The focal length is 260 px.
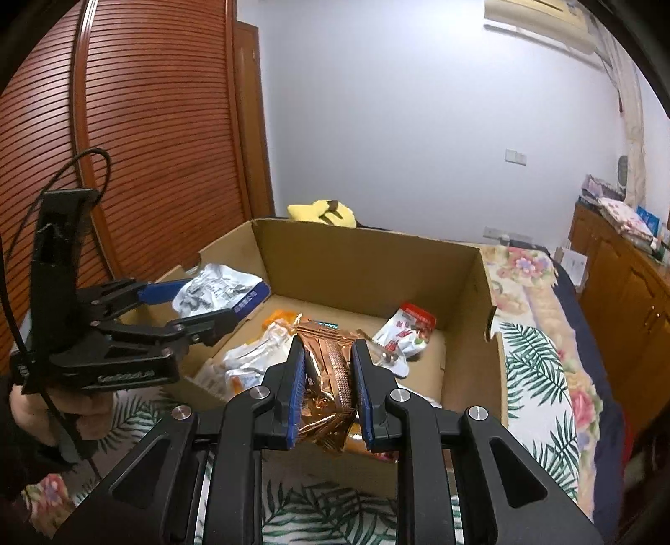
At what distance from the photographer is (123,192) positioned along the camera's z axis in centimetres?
58.0

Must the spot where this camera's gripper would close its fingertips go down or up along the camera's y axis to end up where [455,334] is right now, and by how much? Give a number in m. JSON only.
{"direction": "down", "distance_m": 0.025}

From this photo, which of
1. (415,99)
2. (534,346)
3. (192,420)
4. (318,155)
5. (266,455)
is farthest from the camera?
(318,155)

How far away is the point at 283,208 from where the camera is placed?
7.463 ft

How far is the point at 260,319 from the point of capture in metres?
0.355

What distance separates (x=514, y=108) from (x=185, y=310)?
2031 mm

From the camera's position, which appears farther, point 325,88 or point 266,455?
point 325,88

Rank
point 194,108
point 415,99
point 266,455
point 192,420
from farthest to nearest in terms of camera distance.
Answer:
point 415,99
point 194,108
point 266,455
point 192,420

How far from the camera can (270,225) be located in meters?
0.344

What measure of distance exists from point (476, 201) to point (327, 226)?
69.08 inches

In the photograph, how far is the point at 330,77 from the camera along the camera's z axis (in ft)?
4.903

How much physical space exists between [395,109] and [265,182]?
1.208m

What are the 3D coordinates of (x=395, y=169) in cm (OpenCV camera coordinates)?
(49.1, -79.7, 172.7)

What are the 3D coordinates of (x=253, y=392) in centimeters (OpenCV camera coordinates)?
(-2.5, 3.8, 7.7)

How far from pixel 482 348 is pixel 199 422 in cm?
18.4

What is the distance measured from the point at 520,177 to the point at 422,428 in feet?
6.592

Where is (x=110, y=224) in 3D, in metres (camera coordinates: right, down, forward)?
(-0.659, -0.162, 0.561)

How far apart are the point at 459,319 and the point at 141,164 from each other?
0.927m

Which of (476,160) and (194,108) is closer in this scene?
(194,108)

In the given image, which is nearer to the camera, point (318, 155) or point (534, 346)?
point (534, 346)

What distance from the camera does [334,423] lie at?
0.314 ft

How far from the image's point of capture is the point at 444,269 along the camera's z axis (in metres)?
0.275

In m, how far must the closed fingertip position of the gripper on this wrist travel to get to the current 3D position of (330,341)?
0.013

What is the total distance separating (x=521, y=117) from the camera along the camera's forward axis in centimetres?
112.1

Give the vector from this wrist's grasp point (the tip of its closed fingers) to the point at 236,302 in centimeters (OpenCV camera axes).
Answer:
(-7.0, -1.8, 5.4)

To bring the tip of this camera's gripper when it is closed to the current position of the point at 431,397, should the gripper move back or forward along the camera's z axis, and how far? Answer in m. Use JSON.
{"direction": "forward", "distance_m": 0.104}

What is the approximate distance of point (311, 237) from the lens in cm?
32.7
